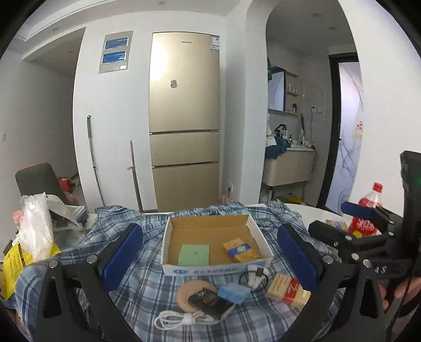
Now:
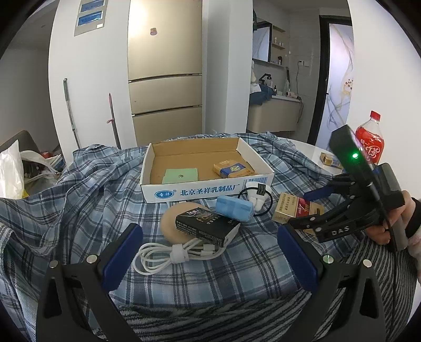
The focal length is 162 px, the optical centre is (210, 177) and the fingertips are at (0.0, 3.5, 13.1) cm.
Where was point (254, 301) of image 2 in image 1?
out of view
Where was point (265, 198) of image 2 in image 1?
[262, 279]
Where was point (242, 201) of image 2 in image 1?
[240, 288]
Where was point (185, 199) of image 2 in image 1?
[197, 275]
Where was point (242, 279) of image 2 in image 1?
[232, 340]
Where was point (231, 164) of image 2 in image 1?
[238, 244]
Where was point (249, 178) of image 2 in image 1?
[251, 262]
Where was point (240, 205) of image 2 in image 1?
[236, 294]
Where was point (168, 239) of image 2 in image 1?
[181, 307]
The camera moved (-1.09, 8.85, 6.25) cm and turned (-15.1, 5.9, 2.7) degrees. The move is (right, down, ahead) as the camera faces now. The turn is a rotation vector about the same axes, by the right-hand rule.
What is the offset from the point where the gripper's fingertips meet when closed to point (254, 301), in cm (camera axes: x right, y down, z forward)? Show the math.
Match in image 1: out of view, so can't triangulate
Depth ~ 13.0 cm
Right of the camera ~ 4.6 cm
Down from the camera ~ 13.2 cm
Offset = (right, down, depth) - fingertips = (4.6, 13.2, 13.0) - (0.0, 3.5, 13.1) = (4.6, 9.7, -0.1) cm
Between the fingers? no
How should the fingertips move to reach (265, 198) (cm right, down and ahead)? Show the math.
Match in image 1: (262, 279)
Lens distortion: too large to triangulate
Depth ~ 26.3 cm
Right of the camera ~ 9.3 cm
Down from the camera ~ 3.6 cm
Offset = (right, down, depth) - fingertips = (9.3, 3.6, 26.3) - (0.0, 3.5, 13.1) = (9.3, 0.1, 13.2) cm
Between the fingers? no
